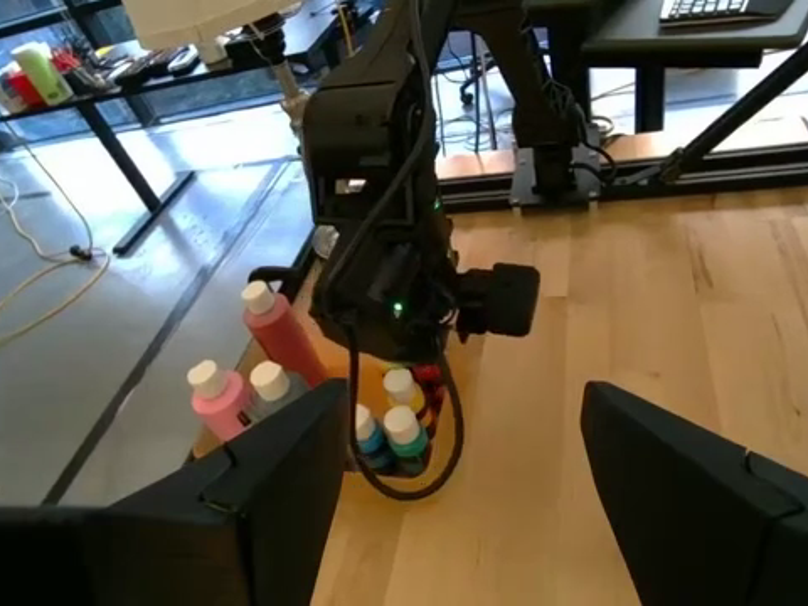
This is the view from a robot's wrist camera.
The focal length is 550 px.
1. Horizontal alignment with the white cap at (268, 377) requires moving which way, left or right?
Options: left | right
left
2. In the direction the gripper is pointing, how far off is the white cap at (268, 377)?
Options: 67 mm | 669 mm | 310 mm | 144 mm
310 mm
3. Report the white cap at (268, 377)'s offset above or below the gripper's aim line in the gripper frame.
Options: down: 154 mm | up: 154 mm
down: 154 mm
